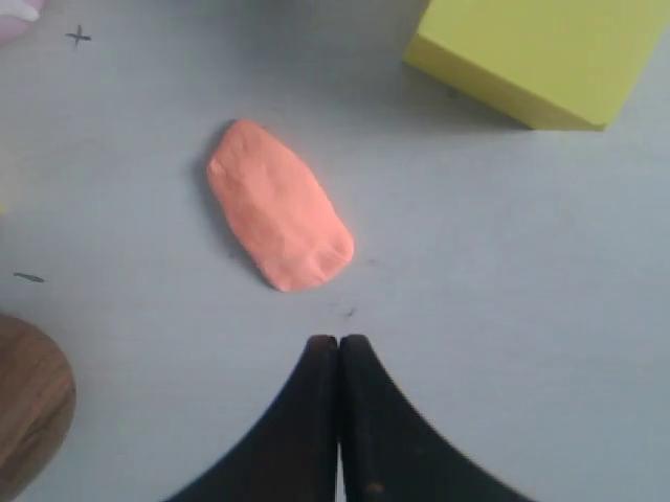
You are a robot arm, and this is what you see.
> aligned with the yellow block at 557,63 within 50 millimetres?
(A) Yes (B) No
B
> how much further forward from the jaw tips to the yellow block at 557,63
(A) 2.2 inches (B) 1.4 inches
A
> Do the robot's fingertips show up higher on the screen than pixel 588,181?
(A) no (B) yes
A
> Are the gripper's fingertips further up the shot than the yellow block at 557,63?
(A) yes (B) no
B
